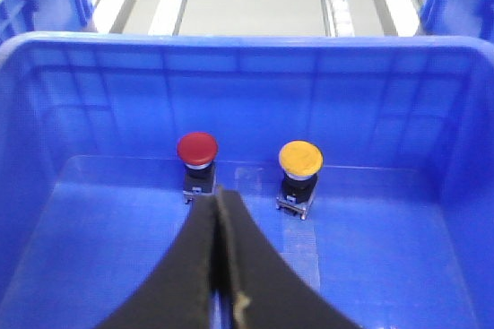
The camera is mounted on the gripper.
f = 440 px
If this photo were rotated 90 degrees clockwise, would the red button at (198, 145) be below or above the yellow button at (299, 156)?
above
In standard pixel coordinates, does the red button at (198, 145) have a smaller x-coordinate than the yellow button at (299, 156)?
yes
